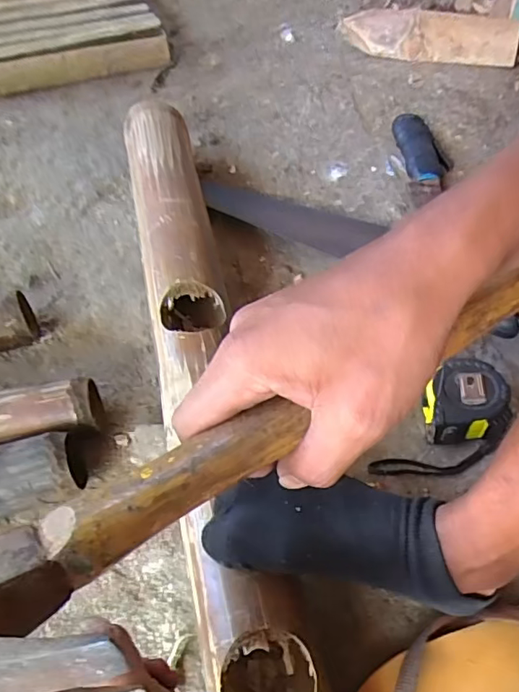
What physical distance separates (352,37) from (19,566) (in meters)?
0.95

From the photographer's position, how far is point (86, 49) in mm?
898

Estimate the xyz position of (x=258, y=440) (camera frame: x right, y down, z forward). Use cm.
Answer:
(0.0, 3.7, 20.3)

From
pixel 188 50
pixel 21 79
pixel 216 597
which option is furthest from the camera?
pixel 188 50

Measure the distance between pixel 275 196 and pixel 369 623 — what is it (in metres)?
0.52

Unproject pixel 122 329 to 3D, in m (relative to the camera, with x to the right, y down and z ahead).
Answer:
(-0.145, -0.014, 0.598)

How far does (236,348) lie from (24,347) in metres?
0.45

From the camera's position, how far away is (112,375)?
566 mm

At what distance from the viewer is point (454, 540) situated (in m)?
0.31

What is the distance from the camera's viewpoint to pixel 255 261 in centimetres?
63.2

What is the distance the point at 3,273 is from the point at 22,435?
257mm

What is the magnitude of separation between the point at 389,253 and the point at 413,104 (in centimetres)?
73.1

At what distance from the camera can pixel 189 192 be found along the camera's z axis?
603 millimetres

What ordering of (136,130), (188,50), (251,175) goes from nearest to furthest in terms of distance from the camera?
(136,130), (251,175), (188,50)

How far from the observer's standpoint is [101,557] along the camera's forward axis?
0.575 feet

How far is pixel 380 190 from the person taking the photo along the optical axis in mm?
716

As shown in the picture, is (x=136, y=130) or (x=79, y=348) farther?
(x=136, y=130)

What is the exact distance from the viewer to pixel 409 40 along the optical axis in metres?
0.88

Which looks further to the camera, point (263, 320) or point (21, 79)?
point (21, 79)

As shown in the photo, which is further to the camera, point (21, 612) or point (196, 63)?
point (196, 63)

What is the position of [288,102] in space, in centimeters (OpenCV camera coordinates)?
(5.0, -35.9, 83.8)

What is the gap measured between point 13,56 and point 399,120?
0.57 m

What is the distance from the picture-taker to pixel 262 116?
829mm
